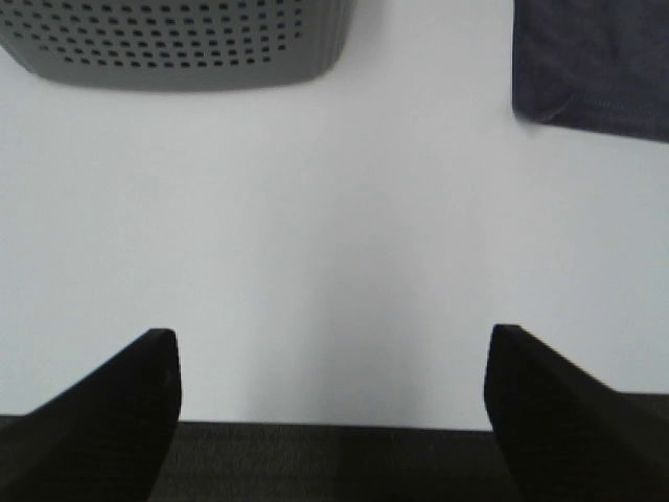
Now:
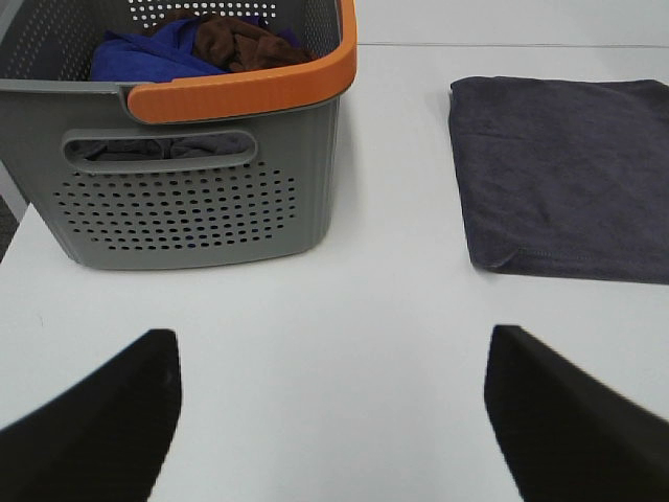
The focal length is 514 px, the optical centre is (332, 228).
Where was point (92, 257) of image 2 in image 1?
[45, 69]
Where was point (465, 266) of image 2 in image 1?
[504, 112]
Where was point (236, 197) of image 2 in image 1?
[224, 5]
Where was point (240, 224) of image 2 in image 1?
[230, 41]
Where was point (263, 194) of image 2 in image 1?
[260, 3]
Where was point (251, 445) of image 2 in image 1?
[242, 304]
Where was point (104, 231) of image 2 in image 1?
[52, 39]
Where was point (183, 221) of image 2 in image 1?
[157, 33]
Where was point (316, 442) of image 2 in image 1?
[312, 307]
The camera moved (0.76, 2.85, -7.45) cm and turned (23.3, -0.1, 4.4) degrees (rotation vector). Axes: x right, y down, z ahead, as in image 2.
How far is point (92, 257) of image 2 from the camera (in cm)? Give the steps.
Match in image 1: (45, 69)
Lens distortion: small
Corrected for the turn = (45, 69) rotated by (-23.3, 0.1, -4.4) degrees = (52, 304)
Shift in y = 304 - 257 = 47 px
Pixels from centre = 304 - 228 = 76 px
Depth = (focal length * move down - pixels from centre * move ahead) / shift = (514 * 2.85 - 76 * (-7.45)) / 47 = (1464.9 - (-566.2)) / 47 = 2031.1 / 47 = 43.2 cm
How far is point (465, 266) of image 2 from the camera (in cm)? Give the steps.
Match in image 1: (504, 112)
Lens distortion: small
Corrected for the turn = (504, 112) rotated by (-23.3, 0.1, -4.4) degrees = (502, 311)
Shift in y = 311 - 266 = 45 px
Pixels from centre = 311 - 228 = 83 px
Depth = (focal length * move down - pixels from centre * move ahead) / shift = (514 * 2.85 - 83 * (-7.45)) / 45 = (1464.9 - (-618.35)) / 45 = 2083.25 / 45 = 46.3 cm
